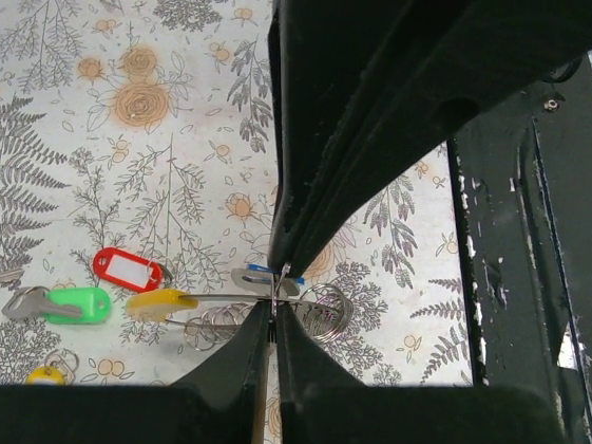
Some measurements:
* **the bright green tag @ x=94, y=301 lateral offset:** 4 inches to the left.
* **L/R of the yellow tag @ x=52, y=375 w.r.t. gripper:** Left.
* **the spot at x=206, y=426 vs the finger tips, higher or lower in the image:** Lower.
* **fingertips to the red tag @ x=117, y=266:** 6 inches.
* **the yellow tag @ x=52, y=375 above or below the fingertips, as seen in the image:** Below.
